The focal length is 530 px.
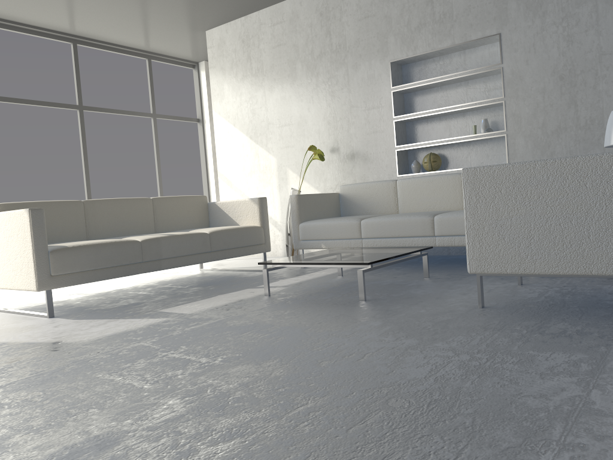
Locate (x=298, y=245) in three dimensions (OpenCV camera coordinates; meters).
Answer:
(-0.06, 0.12, 4.24)

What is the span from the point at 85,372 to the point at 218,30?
4.77 m

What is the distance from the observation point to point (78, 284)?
296cm

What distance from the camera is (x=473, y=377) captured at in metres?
1.41

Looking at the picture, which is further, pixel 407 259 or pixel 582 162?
pixel 407 259

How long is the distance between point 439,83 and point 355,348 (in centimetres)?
321

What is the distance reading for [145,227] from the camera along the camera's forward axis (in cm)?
403

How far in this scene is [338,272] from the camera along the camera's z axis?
11.9 ft

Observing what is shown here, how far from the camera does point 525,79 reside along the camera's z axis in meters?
3.90

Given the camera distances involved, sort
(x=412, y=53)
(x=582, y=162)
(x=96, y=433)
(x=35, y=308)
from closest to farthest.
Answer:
(x=96, y=433)
(x=582, y=162)
(x=35, y=308)
(x=412, y=53)

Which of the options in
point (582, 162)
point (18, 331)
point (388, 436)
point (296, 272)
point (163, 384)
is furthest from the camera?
point (296, 272)

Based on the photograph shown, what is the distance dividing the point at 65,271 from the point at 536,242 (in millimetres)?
2359

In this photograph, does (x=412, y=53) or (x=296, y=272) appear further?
(x=412, y=53)

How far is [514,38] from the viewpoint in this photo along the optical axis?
392 cm

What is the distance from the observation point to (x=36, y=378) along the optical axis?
1.72 m

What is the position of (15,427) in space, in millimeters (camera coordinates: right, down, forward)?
(-715, 486, 1307)

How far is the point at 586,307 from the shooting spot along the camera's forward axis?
6.93 ft

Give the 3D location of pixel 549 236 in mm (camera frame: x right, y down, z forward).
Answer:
(917, 24, 2001)

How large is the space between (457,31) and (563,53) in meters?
0.82

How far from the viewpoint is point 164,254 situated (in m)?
3.41

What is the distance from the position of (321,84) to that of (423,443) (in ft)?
14.2

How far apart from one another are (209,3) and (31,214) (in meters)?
3.16

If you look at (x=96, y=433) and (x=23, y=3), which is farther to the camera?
(x=23, y=3)
